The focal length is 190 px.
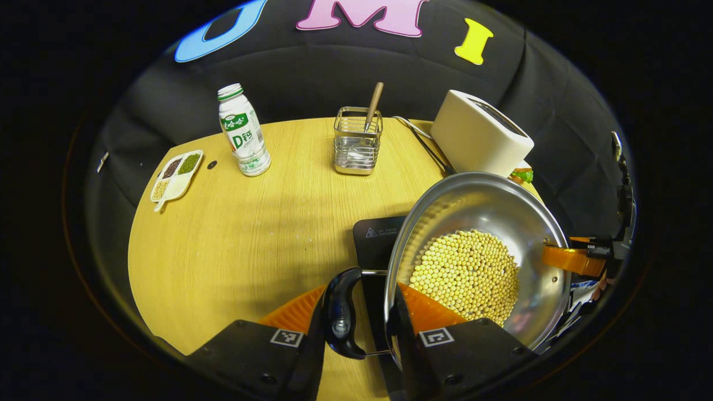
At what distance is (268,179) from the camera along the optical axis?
1.040ft

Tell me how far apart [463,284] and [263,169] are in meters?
0.388

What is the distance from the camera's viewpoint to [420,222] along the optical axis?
0.171 meters

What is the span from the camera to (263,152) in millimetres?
301

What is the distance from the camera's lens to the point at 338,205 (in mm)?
291

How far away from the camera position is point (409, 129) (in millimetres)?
474

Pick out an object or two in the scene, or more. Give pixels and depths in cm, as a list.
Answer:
- pot (480, 253): 19.3 cm

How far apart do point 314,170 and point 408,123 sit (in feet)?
1.056

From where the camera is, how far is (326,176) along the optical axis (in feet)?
1.082

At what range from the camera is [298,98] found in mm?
439

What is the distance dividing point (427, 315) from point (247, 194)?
33.2cm

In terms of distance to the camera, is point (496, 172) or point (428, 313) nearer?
point (428, 313)

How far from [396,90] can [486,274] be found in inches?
21.60

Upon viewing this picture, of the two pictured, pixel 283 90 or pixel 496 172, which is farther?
pixel 283 90

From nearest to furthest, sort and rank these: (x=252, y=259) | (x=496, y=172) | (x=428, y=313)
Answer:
(x=428, y=313) < (x=252, y=259) < (x=496, y=172)

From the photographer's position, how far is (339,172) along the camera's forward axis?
0.339 meters

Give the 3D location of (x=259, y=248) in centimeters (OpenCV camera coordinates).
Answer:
(-14.3, 7.8, 23.3)

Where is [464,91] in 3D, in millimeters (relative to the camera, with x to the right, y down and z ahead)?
(363, -426, 438)
